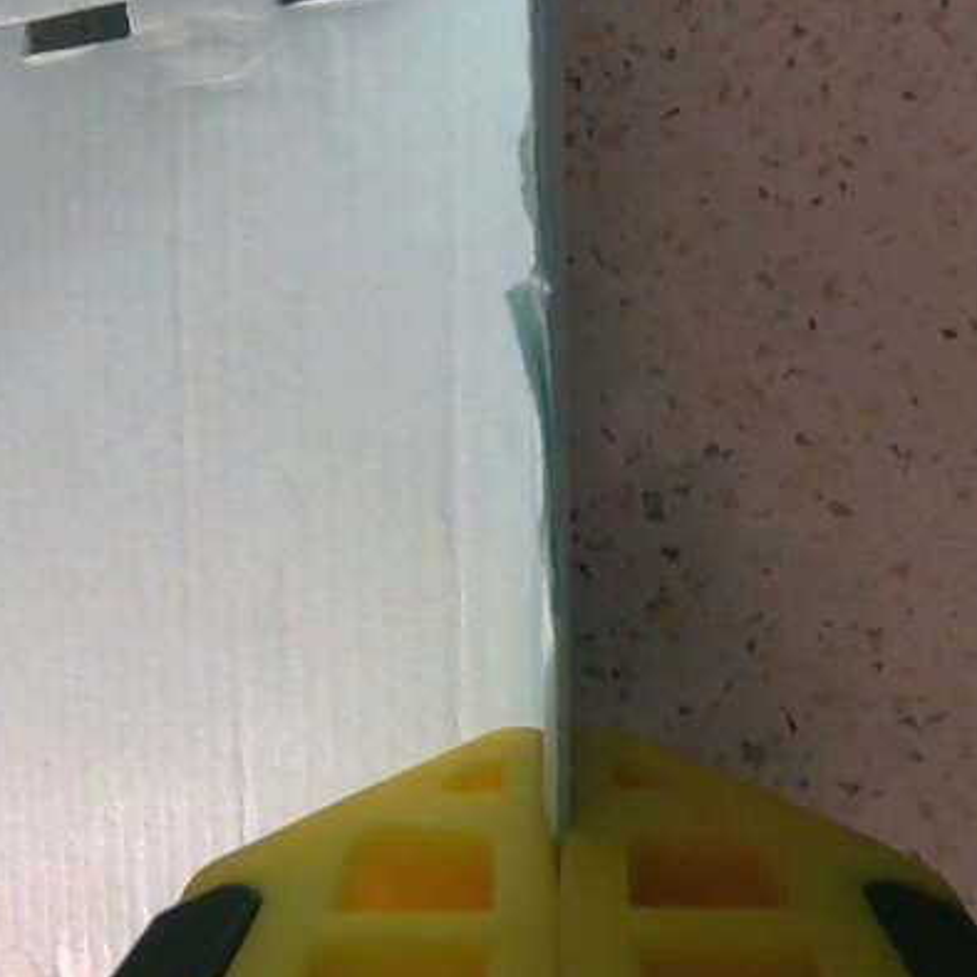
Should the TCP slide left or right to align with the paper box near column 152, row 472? left
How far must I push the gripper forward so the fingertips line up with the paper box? 5.8cm
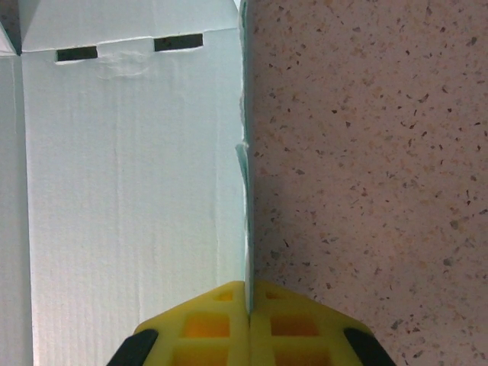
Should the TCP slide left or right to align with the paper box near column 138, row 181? left
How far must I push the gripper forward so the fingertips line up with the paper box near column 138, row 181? 4.8cm
